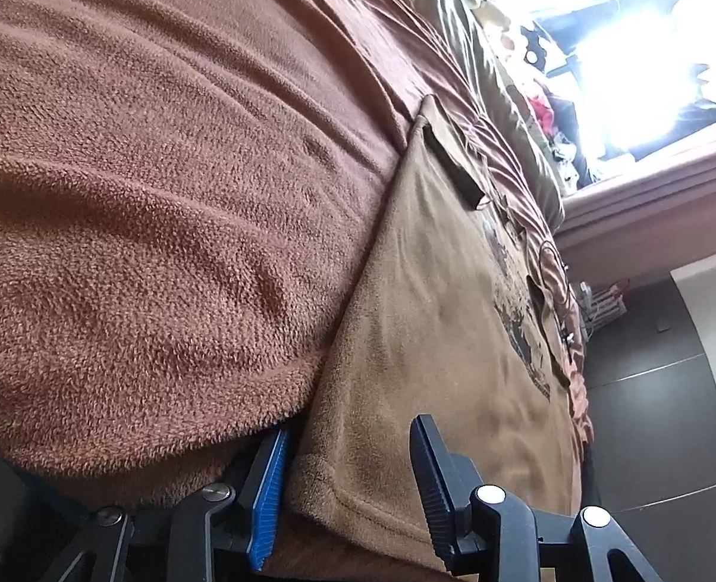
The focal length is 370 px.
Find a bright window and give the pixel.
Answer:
(643,46)

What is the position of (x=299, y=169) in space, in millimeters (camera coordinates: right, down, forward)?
(-27, -57, 163)

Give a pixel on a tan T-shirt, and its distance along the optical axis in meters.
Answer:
(435, 296), 0.223 meters

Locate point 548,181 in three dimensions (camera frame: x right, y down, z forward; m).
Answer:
(0.699, -0.417, 1.183)

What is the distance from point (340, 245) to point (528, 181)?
49.00 inches

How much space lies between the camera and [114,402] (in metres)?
0.068

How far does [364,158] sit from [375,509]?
7.72 inches

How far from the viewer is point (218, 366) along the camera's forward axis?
0.093 m

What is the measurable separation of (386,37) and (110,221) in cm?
62.3

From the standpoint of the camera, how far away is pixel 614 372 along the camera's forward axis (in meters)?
1.586

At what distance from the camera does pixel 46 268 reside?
0.062m

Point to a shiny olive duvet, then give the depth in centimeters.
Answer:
[470,34], 93.2 centimeters

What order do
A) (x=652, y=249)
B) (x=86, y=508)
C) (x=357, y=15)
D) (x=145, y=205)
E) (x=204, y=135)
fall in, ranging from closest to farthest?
(x=86, y=508) → (x=145, y=205) → (x=204, y=135) → (x=357, y=15) → (x=652, y=249)

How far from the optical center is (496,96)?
3.430ft

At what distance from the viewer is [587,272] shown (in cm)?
177.5

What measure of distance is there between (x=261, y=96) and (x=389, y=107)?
0.153 metres

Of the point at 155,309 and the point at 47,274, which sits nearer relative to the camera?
the point at 47,274

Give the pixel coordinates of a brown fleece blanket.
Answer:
(119, 183)

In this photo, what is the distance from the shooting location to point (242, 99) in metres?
0.146

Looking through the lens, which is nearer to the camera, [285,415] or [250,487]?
[250,487]

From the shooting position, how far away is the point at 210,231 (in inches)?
4.13
